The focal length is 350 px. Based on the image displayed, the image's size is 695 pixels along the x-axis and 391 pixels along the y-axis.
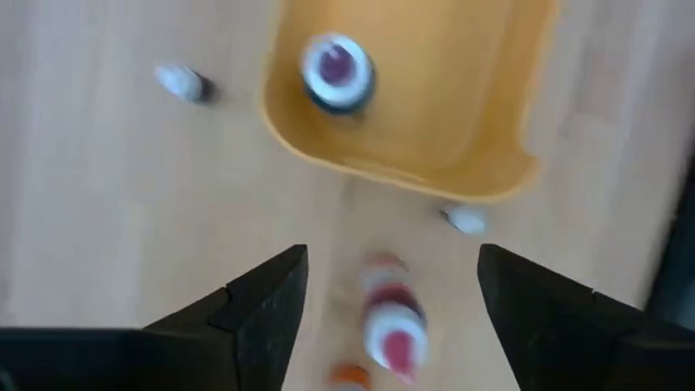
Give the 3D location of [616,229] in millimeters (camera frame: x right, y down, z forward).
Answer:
(198, 23, 259)

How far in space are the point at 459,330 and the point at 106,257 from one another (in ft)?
0.89

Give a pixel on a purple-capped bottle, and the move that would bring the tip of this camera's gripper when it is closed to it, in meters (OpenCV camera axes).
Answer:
(337,71), offset (-0.016, -0.074, 0.040)

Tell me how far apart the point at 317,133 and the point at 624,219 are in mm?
235

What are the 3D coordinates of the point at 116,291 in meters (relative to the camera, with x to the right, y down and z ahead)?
(-0.178, 0.070, 0.264)

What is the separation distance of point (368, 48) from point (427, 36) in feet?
0.14

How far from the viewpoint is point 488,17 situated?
0.24 m

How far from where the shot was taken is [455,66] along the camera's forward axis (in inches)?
9.49

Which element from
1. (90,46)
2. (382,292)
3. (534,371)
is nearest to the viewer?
(534,371)

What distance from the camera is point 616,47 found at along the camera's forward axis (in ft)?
0.80

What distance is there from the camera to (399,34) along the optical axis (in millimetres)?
240

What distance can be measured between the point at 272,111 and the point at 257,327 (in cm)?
12.9

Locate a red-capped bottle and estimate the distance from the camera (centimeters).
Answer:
(391,332), 16.5 centimeters

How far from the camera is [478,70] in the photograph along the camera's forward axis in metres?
0.24

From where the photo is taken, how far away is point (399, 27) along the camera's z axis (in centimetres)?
24.0

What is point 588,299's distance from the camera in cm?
6.9

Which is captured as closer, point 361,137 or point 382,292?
point 382,292

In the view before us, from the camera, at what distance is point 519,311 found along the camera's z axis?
7.5 centimetres

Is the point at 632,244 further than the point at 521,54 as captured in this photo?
Yes
